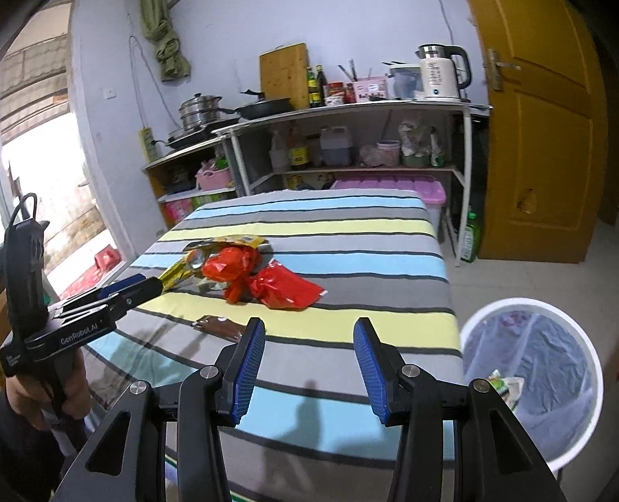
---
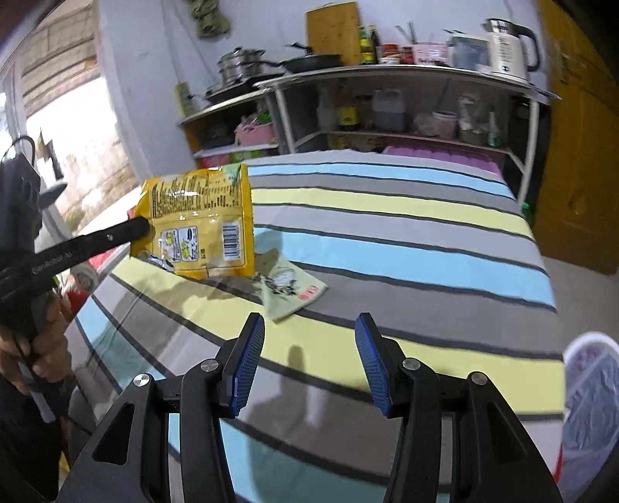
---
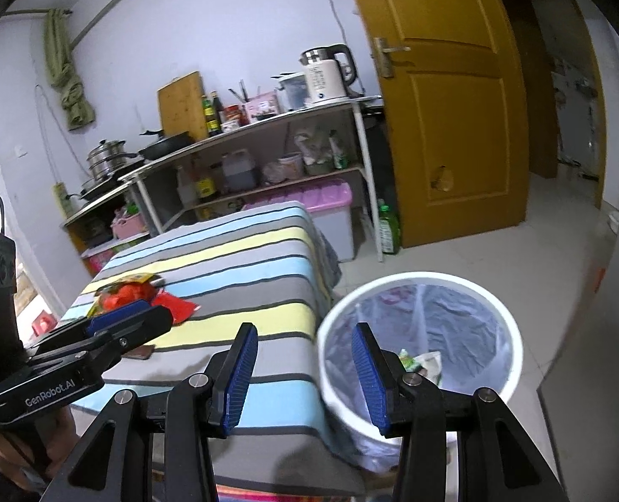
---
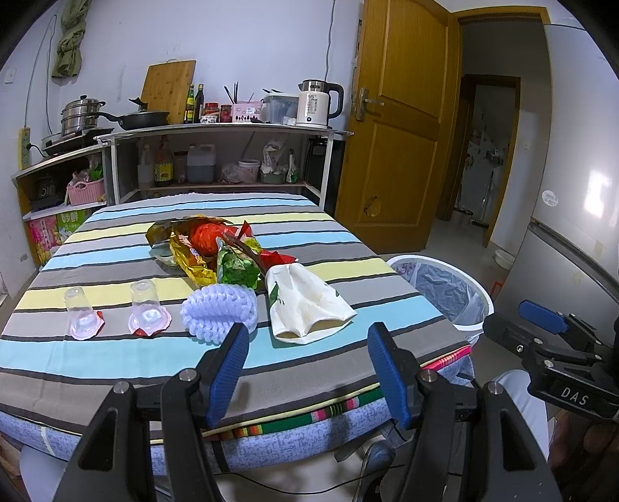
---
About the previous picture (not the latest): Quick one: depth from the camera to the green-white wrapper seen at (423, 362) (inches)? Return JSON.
{"estimate_in": 14.7}

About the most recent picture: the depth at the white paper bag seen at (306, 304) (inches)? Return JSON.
{"estimate_in": 9.4}

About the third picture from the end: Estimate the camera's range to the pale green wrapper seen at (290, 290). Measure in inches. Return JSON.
{"estimate_in": 8.3}

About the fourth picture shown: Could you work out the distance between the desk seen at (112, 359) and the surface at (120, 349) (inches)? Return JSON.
{"estimate_in": 0.5}

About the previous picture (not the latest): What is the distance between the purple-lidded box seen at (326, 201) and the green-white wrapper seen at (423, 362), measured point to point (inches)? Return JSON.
{"estimate_in": 32.6}

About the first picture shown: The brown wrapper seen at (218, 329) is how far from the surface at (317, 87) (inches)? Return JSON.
{"estimate_in": 51.3}

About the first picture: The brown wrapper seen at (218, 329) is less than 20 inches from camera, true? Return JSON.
{"estimate": true}

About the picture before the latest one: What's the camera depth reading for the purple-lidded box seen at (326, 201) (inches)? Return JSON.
{"estimate_in": 43.1}

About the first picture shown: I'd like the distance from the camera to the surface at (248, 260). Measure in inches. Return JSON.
{"estimate_in": 11.8}

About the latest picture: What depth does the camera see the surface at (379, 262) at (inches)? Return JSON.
{"estimate_in": 14.6}

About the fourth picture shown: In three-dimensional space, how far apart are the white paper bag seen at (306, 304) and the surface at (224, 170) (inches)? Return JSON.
{"estimate_in": 47.3}

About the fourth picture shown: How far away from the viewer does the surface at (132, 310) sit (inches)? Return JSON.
{"estimate_in": 7.3}

